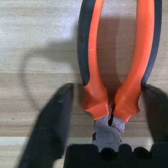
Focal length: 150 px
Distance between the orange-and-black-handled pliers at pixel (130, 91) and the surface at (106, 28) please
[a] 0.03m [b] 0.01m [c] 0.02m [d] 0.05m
d

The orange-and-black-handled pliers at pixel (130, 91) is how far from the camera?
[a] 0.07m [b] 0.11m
b

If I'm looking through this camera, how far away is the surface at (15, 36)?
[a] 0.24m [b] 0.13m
b

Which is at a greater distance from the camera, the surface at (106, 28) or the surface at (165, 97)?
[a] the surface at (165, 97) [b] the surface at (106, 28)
b

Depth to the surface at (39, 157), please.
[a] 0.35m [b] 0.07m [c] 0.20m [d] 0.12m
b

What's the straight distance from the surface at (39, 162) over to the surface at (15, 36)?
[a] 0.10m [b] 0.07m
a

